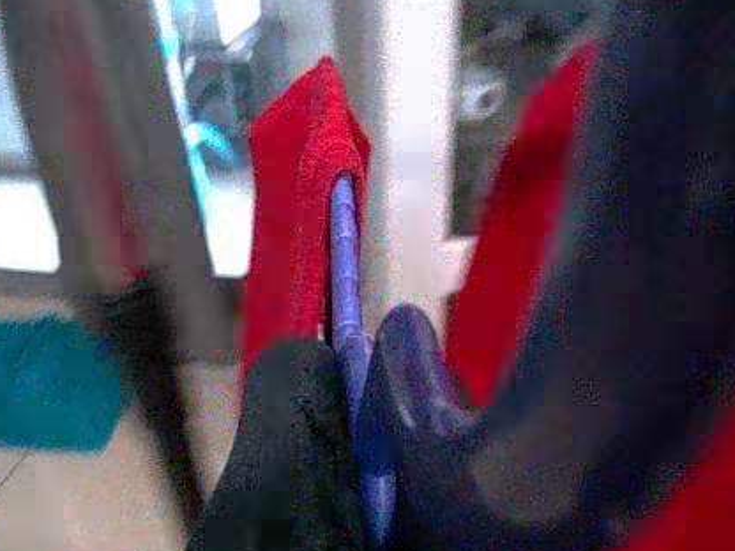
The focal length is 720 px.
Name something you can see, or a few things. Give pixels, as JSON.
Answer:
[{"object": "blue hanger", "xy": [340, 278]}]

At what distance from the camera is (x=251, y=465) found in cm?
6.7

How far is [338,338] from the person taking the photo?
0.101 metres

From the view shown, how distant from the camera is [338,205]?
0.431ft

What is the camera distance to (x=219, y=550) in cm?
6.0

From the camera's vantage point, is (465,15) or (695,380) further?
(465,15)

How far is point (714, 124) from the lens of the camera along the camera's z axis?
0.057 m

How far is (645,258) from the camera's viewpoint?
59mm

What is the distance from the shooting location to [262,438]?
2.77 inches

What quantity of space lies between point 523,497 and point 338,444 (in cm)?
1.9

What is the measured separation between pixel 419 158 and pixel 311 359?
1.875 feet

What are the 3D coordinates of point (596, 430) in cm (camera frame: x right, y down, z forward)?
(1.9, 1.3, 6.0)

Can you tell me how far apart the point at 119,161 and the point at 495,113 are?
0.506 m

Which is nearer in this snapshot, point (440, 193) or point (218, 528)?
point (218, 528)

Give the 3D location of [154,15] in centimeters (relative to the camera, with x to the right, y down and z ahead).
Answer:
(-27.4, -33.4, 90.1)

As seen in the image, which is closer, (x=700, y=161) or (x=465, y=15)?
(x=700, y=161)

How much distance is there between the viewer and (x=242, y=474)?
67 mm
